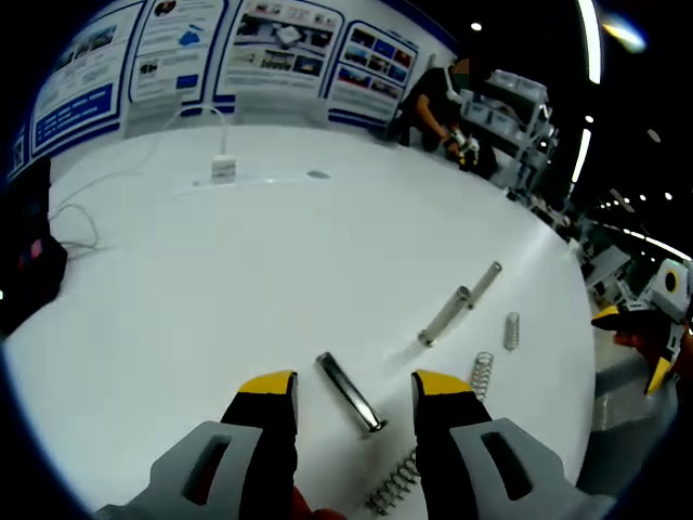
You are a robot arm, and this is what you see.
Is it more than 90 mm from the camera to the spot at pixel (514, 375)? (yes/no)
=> Yes
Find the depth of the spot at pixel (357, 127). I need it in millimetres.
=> 2129
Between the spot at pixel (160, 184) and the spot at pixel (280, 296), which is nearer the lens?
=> spot at pixel (280, 296)
